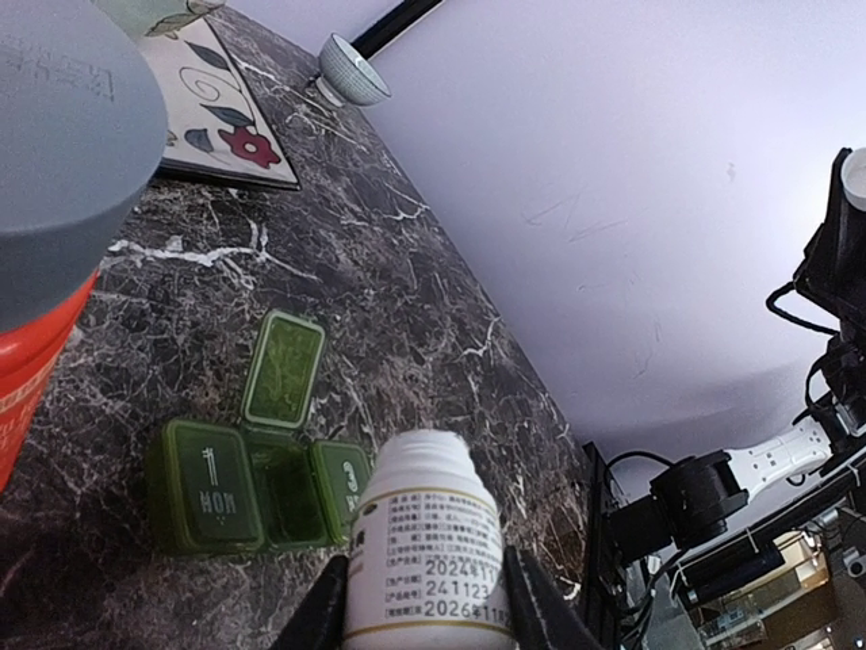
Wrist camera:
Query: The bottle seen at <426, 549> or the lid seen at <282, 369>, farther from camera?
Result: the lid
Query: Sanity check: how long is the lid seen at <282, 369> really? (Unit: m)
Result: about 0.038 m
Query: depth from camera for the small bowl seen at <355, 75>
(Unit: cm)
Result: about 47.7 cm
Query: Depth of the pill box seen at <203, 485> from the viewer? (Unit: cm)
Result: about 11.4 cm
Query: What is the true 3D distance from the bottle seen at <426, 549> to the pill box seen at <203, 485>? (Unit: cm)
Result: about 7.0 cm
